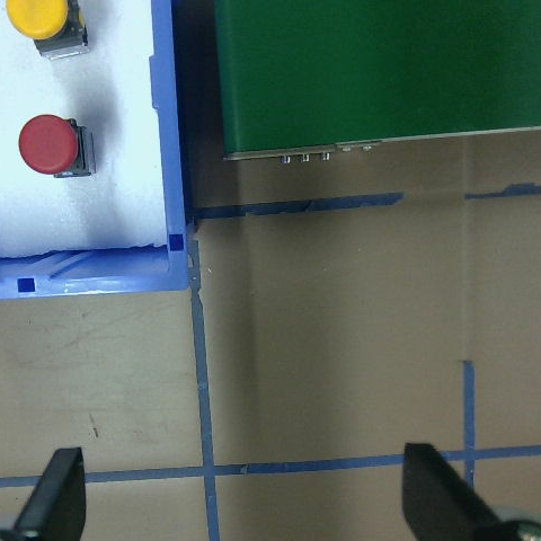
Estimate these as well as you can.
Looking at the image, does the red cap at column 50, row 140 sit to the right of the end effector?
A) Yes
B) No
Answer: B)
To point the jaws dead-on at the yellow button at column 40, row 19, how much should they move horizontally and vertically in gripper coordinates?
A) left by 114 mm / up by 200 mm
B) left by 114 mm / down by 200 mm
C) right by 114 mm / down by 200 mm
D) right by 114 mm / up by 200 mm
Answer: A)
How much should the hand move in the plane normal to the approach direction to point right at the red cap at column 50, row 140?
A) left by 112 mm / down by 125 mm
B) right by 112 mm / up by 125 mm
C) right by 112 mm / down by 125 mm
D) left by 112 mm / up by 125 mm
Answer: D)
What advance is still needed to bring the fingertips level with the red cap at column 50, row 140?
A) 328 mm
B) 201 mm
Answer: B)
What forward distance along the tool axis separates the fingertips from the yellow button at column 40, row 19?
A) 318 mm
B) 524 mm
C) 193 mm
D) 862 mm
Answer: C)
